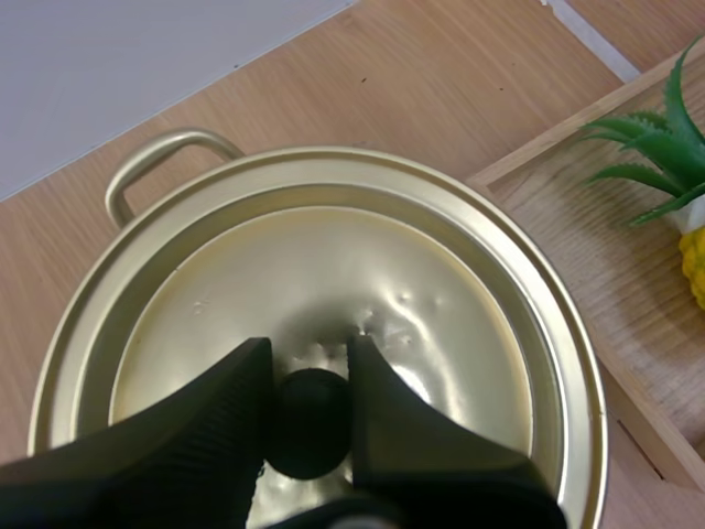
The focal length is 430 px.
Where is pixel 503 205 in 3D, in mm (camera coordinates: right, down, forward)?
(74, -30, 220)

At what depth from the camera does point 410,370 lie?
13.9cm

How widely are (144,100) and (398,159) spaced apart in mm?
198

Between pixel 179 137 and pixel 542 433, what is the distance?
0.506 ft

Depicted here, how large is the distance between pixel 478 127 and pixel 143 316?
0.649 feet

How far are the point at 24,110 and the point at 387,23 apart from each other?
23.5 centimetres

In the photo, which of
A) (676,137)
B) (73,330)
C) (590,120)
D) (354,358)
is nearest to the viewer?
(354,358)

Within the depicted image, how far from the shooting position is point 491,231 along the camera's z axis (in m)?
0.143

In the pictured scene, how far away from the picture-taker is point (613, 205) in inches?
8.52

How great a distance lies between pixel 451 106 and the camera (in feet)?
0.820

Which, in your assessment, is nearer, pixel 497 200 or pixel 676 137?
pixel 676 137

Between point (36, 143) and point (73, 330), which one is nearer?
point (73, 330)

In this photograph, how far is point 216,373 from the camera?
0.099 m

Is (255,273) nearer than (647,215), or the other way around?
(255,273)

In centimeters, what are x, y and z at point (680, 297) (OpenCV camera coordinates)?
(15.2, 1.6, 20.1)

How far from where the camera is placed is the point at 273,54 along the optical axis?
0.270 metres

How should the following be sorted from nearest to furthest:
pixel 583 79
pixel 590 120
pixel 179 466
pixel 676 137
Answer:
pixel 179 466
pixel 676 137
pixel 590 120
pixel 583 79

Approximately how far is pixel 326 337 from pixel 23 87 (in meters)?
0.280

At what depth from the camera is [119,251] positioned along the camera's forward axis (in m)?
0.140

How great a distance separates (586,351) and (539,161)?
0.121 m

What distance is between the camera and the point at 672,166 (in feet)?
0.573

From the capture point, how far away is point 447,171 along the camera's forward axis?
238mm

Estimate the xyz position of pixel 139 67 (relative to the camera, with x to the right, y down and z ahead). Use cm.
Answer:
(-14.2, -12.5, 27.2)
